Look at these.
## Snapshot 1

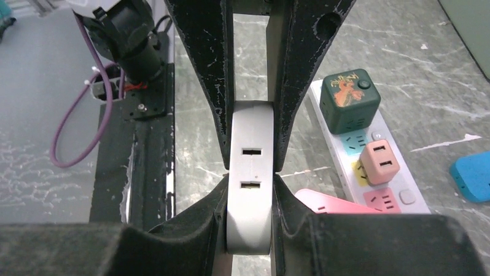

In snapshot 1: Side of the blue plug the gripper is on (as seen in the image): left
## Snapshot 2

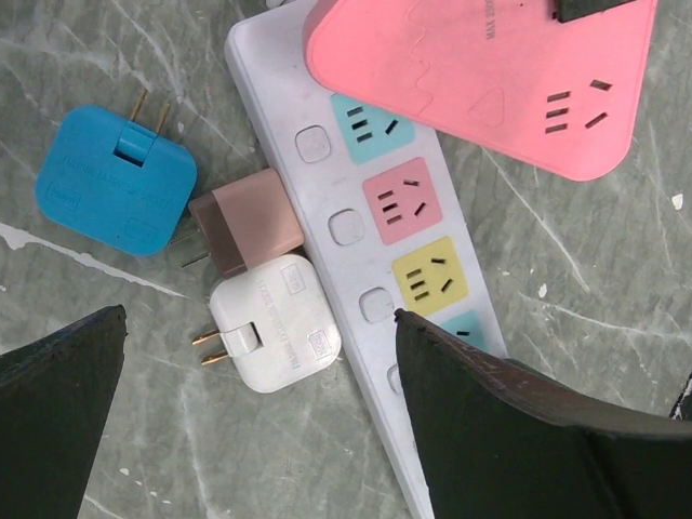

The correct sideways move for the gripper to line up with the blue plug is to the left.
